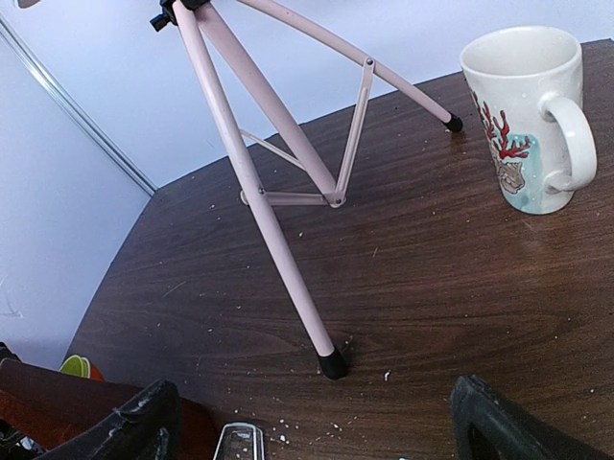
Between the white mug and the image centre, which has the larger pixel x-coordinate, the object or the centre?
Answer: the object
From the viewpoint of someone looking back toward the camera, is the white mug on their left or right?
Answer: left
